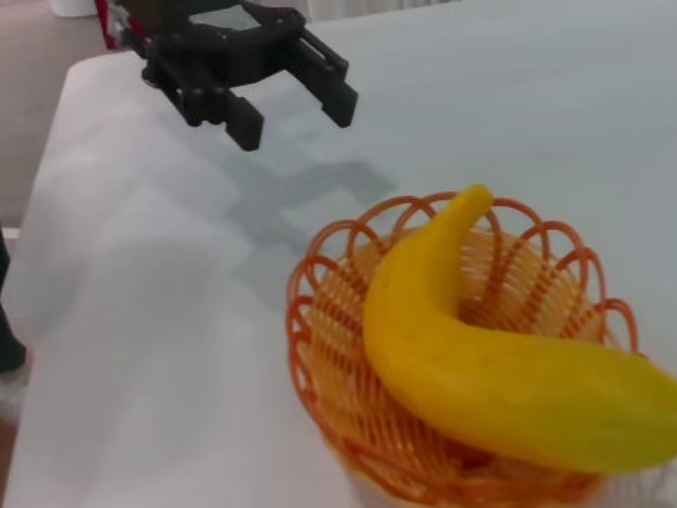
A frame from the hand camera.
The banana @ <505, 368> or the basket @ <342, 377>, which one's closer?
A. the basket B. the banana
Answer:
B.
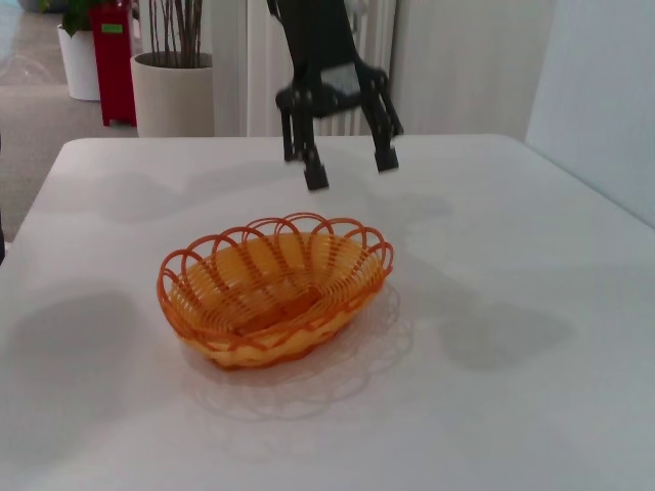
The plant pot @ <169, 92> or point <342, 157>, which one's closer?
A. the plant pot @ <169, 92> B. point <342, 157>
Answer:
B.
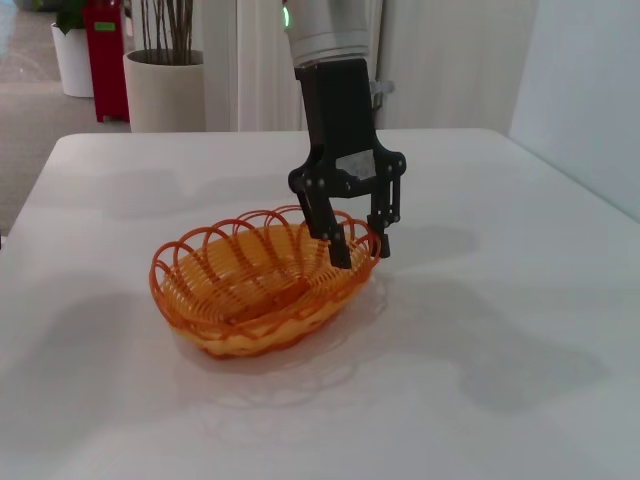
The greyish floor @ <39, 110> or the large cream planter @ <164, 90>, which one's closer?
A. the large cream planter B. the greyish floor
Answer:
A.
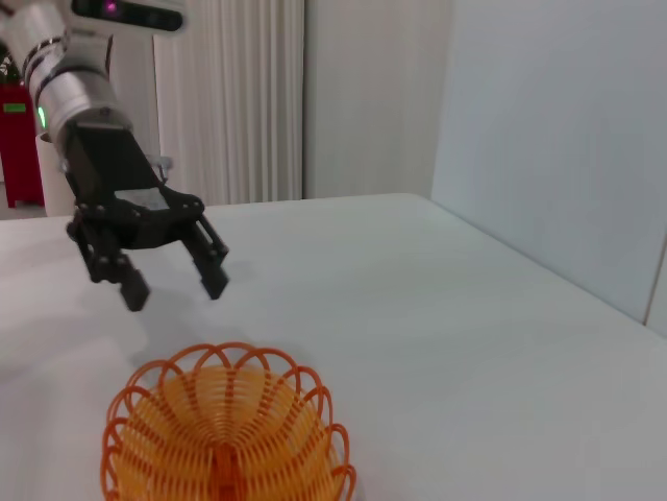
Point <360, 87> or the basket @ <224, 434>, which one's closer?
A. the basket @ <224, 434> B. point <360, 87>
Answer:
A.
